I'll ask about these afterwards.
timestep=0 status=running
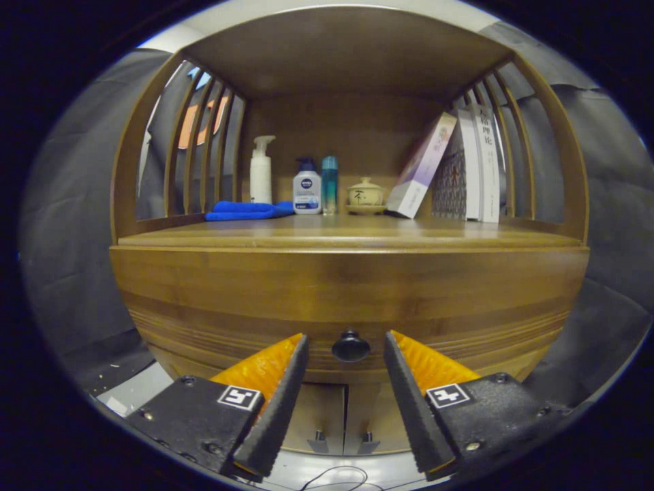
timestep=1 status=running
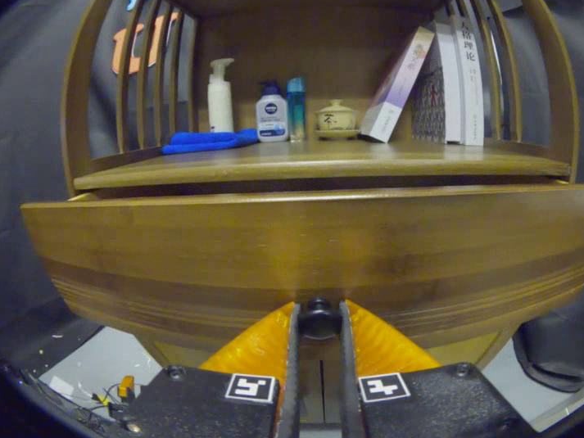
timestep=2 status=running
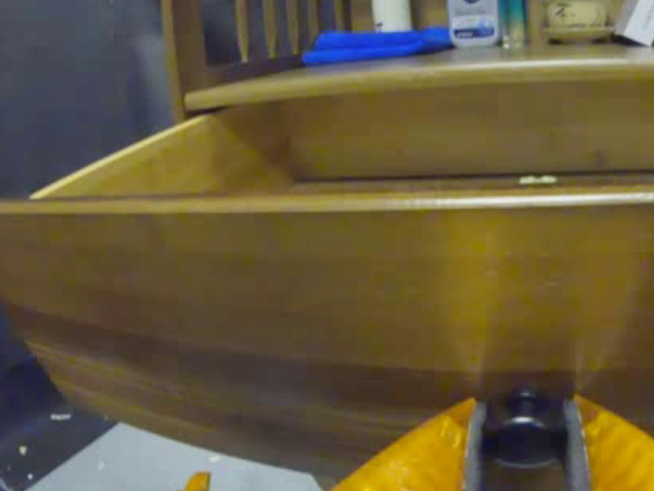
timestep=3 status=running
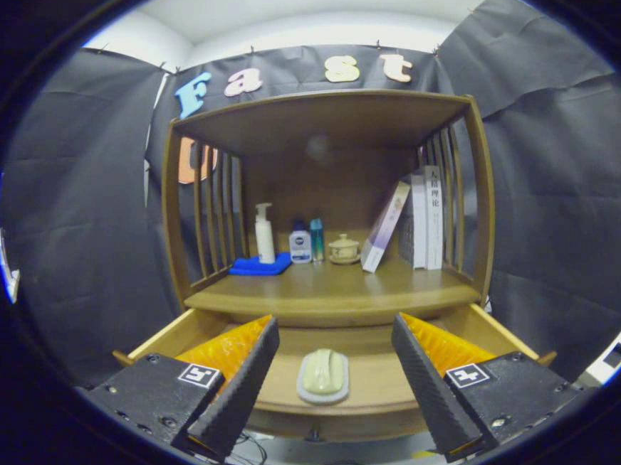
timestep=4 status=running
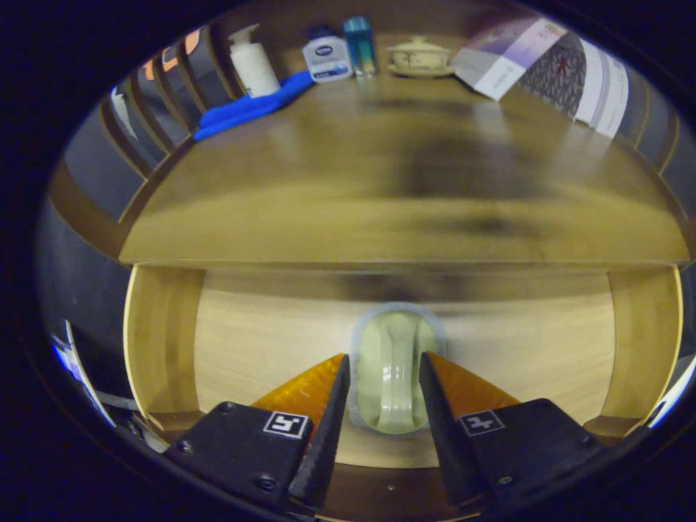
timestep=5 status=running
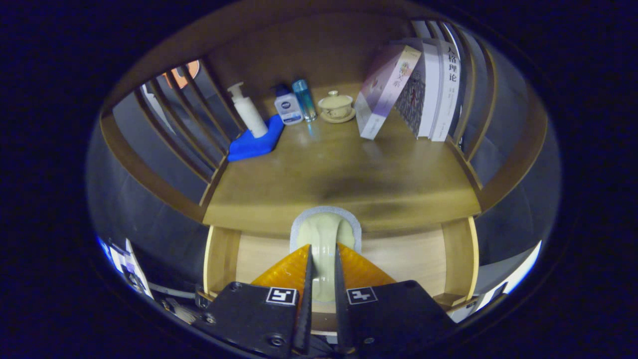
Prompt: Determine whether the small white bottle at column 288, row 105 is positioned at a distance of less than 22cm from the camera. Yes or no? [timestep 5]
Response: no

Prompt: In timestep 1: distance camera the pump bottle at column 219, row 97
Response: approx. 43.4cm

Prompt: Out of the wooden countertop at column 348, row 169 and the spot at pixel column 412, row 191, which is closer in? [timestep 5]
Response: the spot at pixel column 412, row 191

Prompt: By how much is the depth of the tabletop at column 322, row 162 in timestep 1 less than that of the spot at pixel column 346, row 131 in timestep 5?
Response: 16.8cm

